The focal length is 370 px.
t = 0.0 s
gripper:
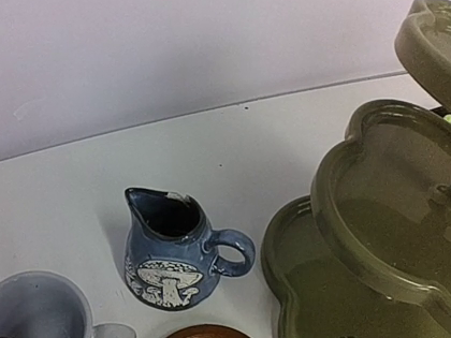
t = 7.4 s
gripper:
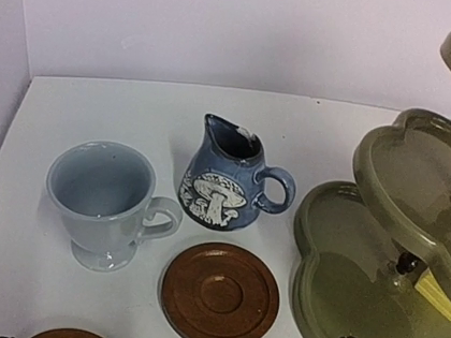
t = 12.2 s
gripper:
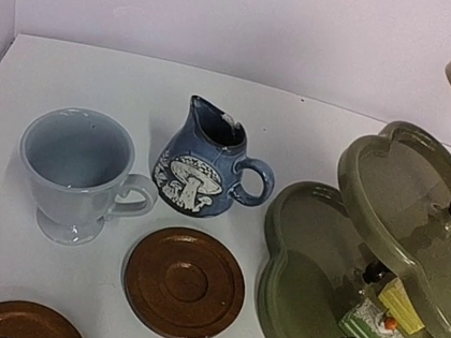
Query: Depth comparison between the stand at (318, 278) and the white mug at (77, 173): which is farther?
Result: It would be the stand.
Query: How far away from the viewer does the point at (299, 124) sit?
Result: I'd estimate 57.4 centimetres.
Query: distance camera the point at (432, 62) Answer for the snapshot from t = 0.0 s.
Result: Looks like 14.9 centimetres.
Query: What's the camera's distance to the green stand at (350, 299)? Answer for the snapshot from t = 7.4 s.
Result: It's roughly 34.9 centimetres from the lens.
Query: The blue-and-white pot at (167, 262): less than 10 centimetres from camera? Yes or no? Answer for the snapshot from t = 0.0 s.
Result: No
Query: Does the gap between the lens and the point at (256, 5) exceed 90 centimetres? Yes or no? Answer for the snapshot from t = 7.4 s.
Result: No
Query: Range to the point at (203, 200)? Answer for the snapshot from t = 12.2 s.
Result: I'd say 36.3 centimetres.
